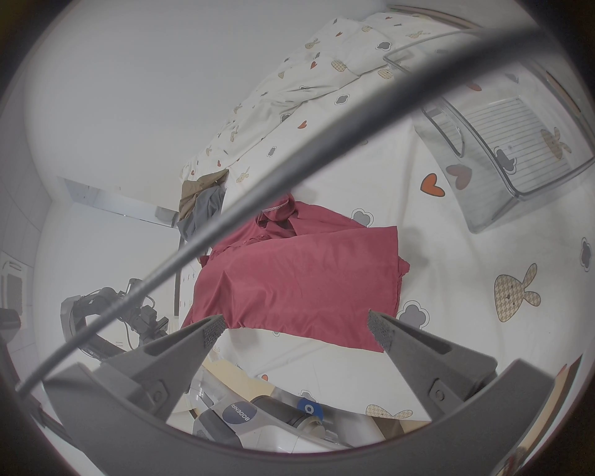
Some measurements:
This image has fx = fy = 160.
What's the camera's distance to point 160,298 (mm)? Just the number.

2219

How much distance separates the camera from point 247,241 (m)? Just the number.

0.404

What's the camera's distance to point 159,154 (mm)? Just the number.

1087

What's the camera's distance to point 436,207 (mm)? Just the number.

185

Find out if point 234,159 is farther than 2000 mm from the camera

no

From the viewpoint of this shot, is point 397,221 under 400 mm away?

yes

